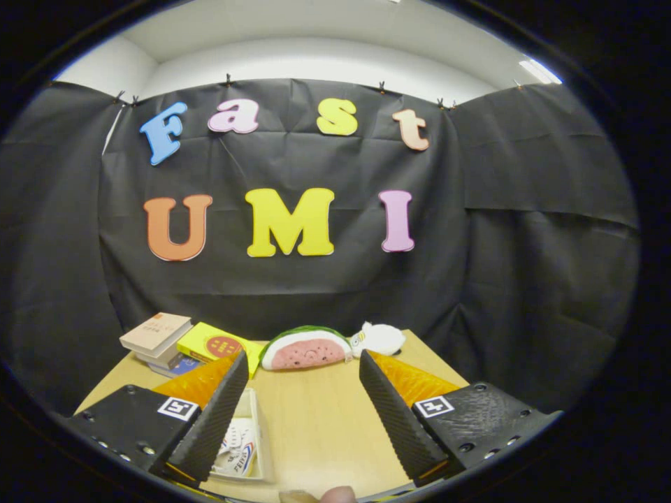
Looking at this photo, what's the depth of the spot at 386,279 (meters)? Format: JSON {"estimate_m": 0.998}
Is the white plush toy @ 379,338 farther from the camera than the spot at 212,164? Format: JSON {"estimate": false}
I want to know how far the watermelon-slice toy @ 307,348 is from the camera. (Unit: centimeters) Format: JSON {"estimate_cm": 62.0}
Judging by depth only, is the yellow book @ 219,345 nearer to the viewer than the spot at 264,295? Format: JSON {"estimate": true}
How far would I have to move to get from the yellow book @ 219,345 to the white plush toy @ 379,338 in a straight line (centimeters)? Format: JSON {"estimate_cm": 52.5}
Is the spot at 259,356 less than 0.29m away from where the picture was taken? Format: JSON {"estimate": false}
